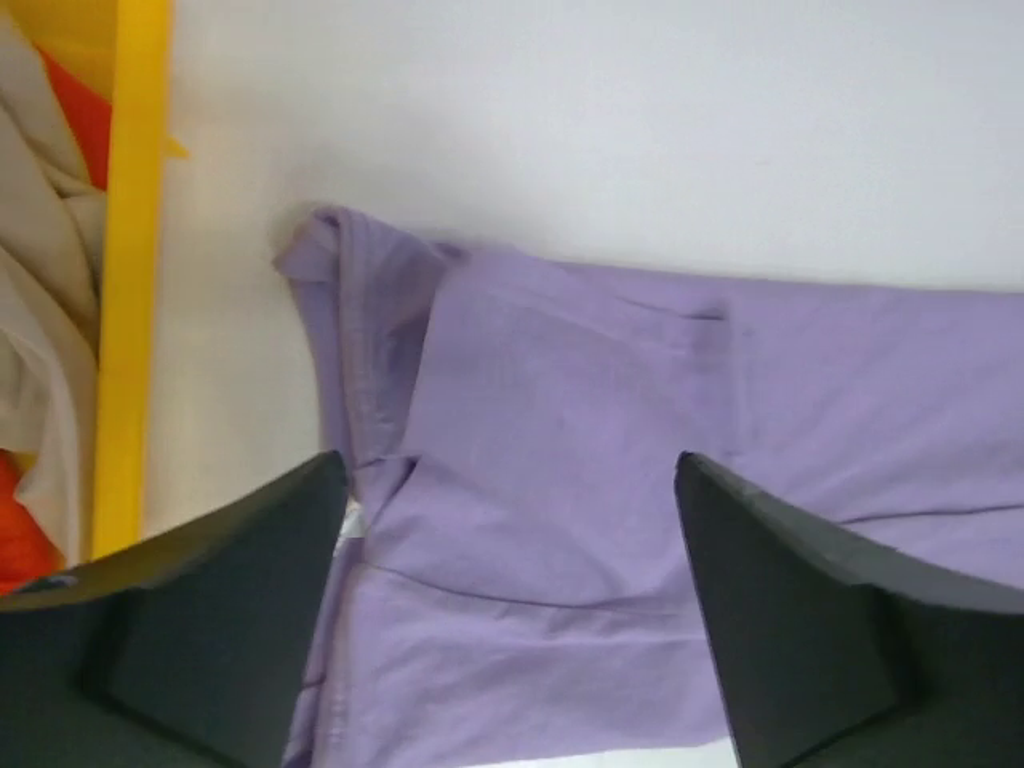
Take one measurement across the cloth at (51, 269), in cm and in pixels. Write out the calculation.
True size ≈ 13.9 cm
Opposite edges: (51, 541), (52, 93)
Size in pixels = sqrt((52 - 51)^2 + (541 - 93)^2) = 448 px
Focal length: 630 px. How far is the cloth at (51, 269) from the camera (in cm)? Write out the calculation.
Distance = focal length * true size / size in pixels = 630 * 13.9 / 448 = 19.5 cm
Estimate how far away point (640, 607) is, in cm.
29.8
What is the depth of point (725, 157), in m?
0.277
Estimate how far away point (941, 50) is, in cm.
29.4
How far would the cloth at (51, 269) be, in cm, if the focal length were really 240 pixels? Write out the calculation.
Distance = focal length * true size / size in pixels = 240 * 13.9 / 448 = 7.4 cm
